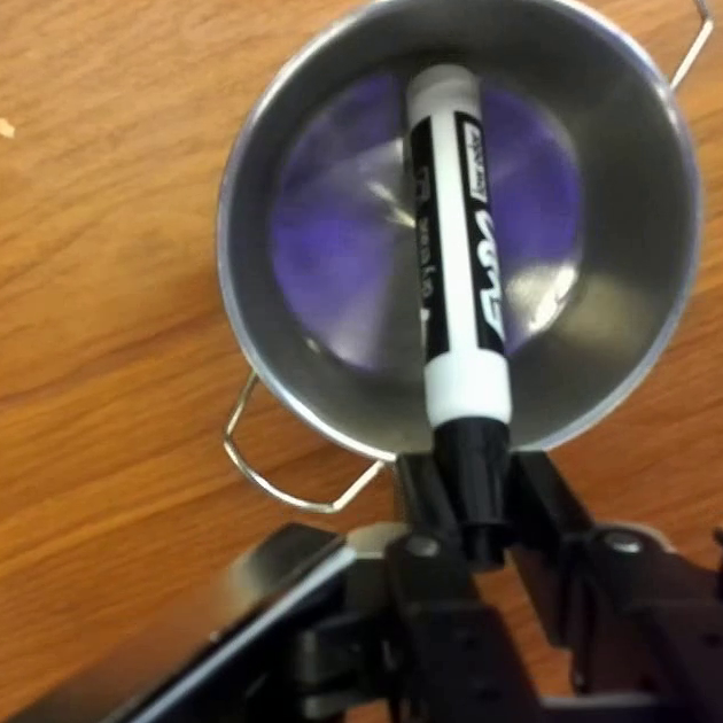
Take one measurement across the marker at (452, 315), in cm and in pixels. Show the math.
Real size ≈ 1.7 cm
Edges: (421, 318), (501, 312)
Apparent size = √((501 − 421)² + (318 − 312)²) = 80 px
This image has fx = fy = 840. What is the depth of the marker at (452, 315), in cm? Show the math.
Distance = focal length × real size ÷ apparent size = 840 × 1.7 ÷ 80 = 17.9 cm
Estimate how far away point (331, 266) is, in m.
0.223
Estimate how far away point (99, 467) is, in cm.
26.0
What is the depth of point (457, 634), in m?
0.098
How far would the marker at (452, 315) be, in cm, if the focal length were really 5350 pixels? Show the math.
Distance = focal length × real size ÷ apparent size = 5350 × 1.7 ÷ 80 = 113.7 cm
